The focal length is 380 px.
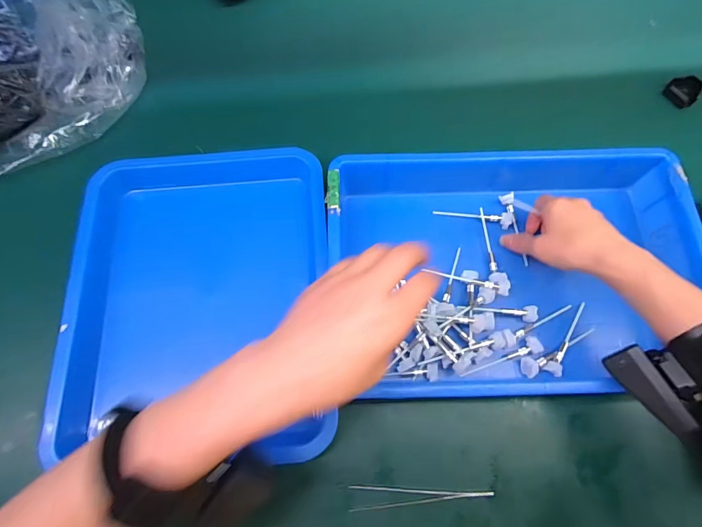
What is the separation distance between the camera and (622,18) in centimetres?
56.2

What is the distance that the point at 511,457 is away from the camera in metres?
0.351

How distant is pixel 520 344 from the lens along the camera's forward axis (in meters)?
0.380

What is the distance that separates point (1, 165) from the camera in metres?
0.440

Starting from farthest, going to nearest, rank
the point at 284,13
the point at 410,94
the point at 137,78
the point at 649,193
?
1. the point at 410,94
2. the point at 284,13
3. the point at 137,78
4. the point at 649,193

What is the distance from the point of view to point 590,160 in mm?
408

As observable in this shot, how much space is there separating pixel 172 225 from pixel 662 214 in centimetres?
55.6

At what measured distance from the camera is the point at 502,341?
373 millimetres

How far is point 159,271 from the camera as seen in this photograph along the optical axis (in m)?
0.461

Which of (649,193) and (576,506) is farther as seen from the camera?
(649,193)

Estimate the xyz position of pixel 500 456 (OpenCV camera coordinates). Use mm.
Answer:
(140, 181, 352)

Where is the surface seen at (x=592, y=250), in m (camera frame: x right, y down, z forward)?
(0.207, -0.011, 0.326)

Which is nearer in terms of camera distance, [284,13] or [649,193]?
[649,193]

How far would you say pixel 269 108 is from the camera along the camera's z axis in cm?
61.3

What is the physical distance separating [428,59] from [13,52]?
571mm

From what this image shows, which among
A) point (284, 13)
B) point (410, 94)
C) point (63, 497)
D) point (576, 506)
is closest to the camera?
point (63, 497)

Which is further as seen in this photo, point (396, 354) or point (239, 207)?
point (239, 207)

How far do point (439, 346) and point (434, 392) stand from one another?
0.189ft

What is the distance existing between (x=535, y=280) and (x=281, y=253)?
0.364m

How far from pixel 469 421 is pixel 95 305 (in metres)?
0.386

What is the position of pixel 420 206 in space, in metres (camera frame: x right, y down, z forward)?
(0.080, -0.065, 0.440)

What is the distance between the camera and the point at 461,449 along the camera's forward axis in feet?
1.166

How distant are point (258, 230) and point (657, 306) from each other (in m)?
0.482
